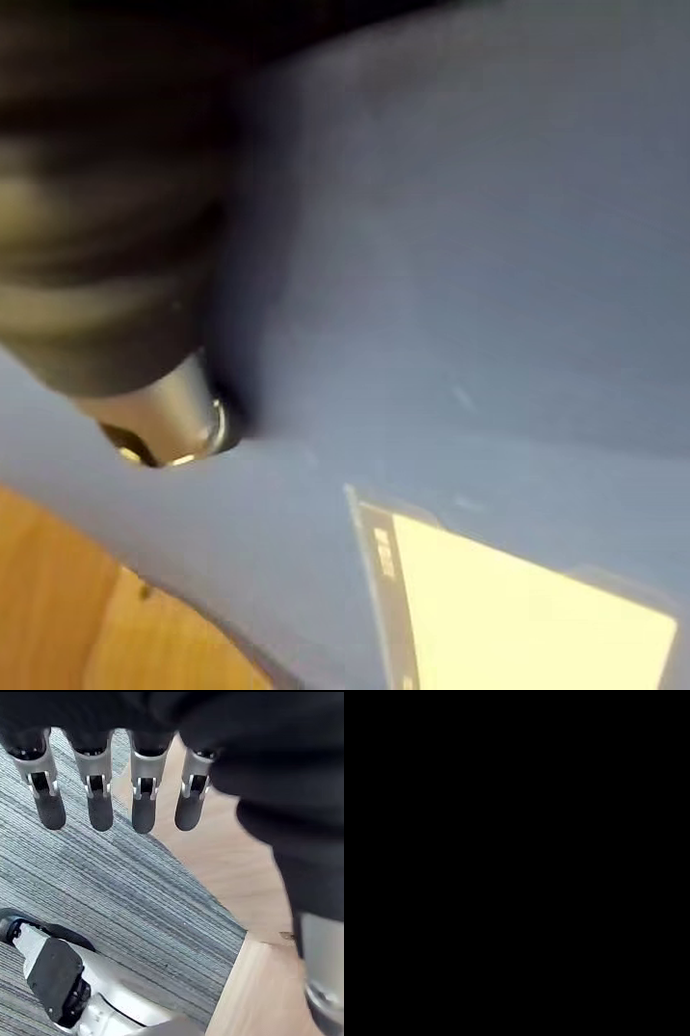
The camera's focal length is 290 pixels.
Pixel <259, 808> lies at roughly 52mm from the camera.
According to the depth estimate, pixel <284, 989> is 614mm from the camera.
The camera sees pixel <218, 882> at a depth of 548mm.
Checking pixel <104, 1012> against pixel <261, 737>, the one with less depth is pixel <261, 737>.
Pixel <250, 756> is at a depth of 48mm.
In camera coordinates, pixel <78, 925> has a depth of 526mm.
